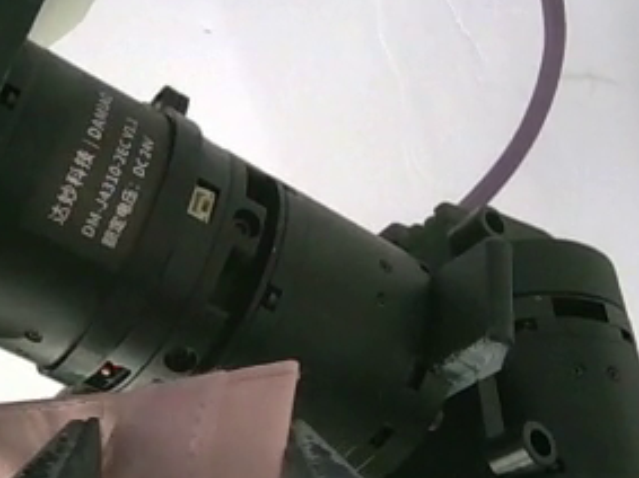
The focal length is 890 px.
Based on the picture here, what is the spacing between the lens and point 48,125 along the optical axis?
5.99 inches

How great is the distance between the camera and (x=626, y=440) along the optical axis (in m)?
0.206

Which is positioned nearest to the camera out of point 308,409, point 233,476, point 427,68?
point 233,476

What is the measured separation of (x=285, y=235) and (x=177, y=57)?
1.720ft

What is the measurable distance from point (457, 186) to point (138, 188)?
1.758 feet

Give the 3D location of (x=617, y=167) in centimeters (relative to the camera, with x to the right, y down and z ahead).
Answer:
(20.6, -4.8, 66.0)

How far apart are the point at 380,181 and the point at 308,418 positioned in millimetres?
512

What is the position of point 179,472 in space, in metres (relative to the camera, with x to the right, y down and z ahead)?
(-0.021, 0.036, 0.132)

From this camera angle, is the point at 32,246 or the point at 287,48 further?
the point at 287,48

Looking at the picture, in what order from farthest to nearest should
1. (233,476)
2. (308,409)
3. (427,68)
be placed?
1. (427,68)
2. (308,409)
3. (233,476)

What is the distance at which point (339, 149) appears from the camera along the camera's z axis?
68.0 cm

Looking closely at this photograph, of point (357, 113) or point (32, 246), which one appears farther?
point (357, 113)

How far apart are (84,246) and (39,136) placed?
0.81 inches

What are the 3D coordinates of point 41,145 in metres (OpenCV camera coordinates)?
(-0.048, -0.016, 0.150)

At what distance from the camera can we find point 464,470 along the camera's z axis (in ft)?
0.639

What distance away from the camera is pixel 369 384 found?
181mm

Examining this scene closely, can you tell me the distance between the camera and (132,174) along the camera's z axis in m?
0.159

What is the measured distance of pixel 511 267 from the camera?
0.202m

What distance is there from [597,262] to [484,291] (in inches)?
2.04

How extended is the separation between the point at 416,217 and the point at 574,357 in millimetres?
482

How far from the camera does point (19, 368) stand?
2.561 feet

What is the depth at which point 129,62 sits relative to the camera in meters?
0.678

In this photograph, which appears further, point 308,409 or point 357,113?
point 357,113
